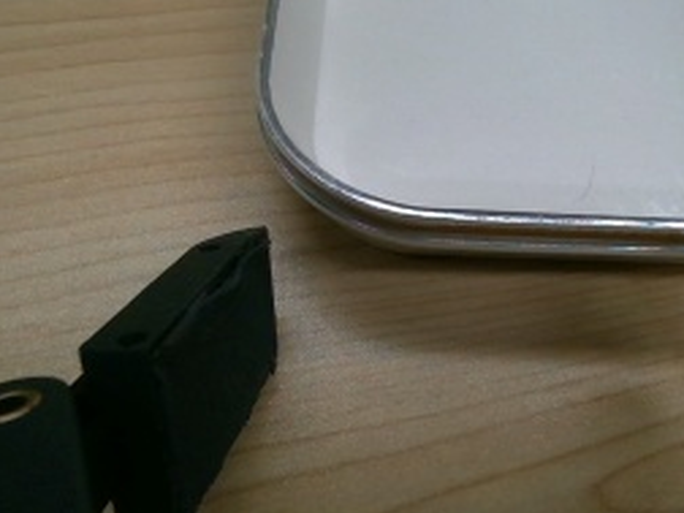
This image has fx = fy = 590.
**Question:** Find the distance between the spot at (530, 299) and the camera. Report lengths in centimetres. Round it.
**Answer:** 11 centimetres, roughly.

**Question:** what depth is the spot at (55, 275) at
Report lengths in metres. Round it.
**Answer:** It's about 0.11 metres away.

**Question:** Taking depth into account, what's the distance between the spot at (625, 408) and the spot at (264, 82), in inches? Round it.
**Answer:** They're about 3 inches apart.

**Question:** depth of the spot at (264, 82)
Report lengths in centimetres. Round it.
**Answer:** Depth: 10 centimetres.

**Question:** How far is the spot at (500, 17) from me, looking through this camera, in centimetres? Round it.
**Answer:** Approximately 14 centimetres.

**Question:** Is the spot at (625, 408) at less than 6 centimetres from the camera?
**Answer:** no

